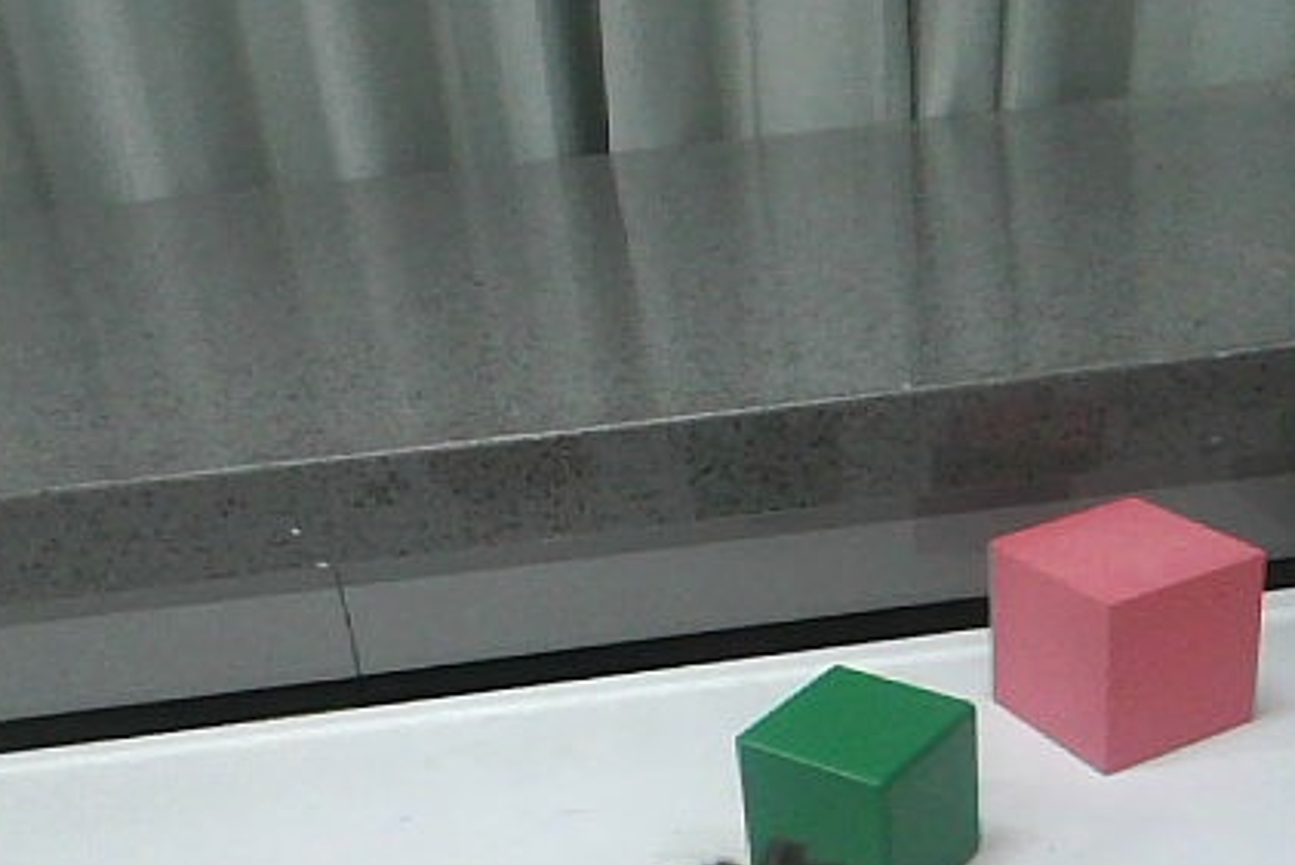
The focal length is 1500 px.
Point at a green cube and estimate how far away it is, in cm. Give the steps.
Position in the image: (856, 771)
Endpoints: (739, 760), (976, 828)
Span in pixels = sqrt((976 - 739)^2 + (828 - 760)^2) = 247 px
Actual span: about 7.1 cm
Depth = focal length * actual span / span in pixels = 1500 * 7.1 / 247 = 43.1 cm
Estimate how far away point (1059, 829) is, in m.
0.45
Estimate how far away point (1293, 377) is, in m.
0.53
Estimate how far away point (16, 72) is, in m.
1.07
